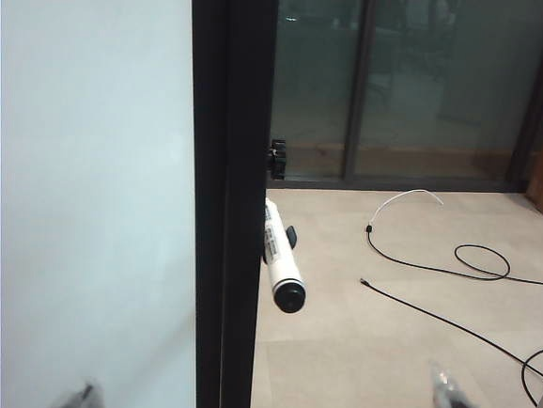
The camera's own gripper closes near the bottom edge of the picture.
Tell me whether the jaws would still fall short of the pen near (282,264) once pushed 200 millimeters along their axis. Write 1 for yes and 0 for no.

0

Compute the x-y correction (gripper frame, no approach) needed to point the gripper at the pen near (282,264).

5 millimeters to the left, then 47 millimeters down.

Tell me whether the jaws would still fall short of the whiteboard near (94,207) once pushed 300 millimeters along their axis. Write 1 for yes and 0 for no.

0

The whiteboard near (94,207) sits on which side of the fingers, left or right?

Left.

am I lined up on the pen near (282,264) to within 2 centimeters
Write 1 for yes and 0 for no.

0

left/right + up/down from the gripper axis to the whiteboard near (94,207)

103 millimeters to the left, then 27 millimeters down.

